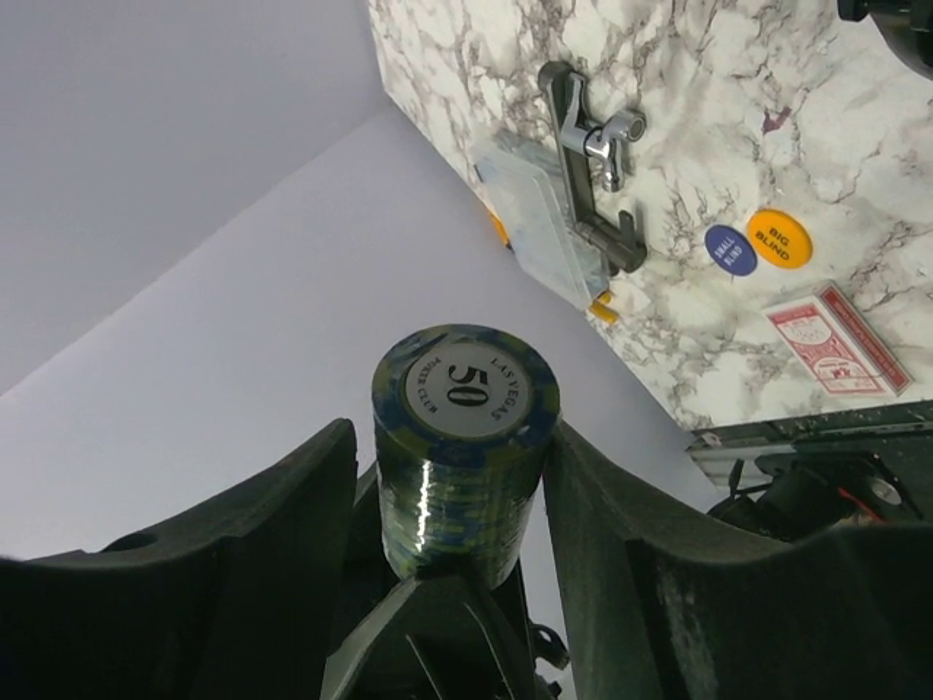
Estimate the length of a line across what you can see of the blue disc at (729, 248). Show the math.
Physical size ~ 4.8 cm
Edge pixels: (709, 228), (753, 272)
Size in pixels = sqrt((753 - 709)**2 + (272 - 228)**2) = 62 px
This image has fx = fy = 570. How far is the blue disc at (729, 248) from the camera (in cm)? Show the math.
Distance from the camera = focal length * physical size / size in pixels = 570 * 4.8 / 62 = 44.1 cm
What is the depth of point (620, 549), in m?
0.067
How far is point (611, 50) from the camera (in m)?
0.416
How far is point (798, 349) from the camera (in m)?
0.440
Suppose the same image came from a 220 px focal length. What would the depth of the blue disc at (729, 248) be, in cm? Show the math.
Distance from the camera = focal length * physical size / size in pixels = 220 * 4.8 / 62 = 17.0 cm
